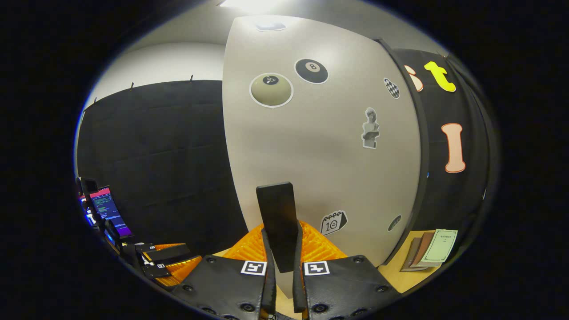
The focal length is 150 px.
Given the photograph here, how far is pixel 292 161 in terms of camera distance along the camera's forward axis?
0.16 m

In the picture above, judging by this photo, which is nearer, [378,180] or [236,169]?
[236,169]

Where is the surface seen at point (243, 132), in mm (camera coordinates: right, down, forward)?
(-45, -37, 143)

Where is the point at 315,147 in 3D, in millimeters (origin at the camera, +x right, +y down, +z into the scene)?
(36, -22, 166)

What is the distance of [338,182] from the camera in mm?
176

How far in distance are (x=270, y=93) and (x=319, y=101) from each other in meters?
0.06

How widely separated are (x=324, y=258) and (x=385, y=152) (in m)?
0.20

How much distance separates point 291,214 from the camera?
122 mm

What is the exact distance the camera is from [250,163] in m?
0.15

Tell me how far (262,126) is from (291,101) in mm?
50

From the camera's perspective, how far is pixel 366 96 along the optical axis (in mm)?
179

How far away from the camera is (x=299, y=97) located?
156mm

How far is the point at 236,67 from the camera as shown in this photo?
13.2 centimetres

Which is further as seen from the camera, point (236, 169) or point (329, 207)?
point (329, 207)

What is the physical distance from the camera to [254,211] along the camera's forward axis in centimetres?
14.7

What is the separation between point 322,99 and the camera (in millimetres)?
166

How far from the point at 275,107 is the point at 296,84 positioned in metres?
0.05

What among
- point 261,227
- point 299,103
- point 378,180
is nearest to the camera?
point 261,227

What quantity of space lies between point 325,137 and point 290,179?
0.239ft

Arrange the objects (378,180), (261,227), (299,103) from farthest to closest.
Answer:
(378,180)
(299,103)
(261,227)

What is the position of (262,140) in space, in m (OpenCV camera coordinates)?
(-0.025, -0.028, 0.151)

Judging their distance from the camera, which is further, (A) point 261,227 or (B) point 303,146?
(B) point 303,146

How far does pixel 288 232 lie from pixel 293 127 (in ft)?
0.41
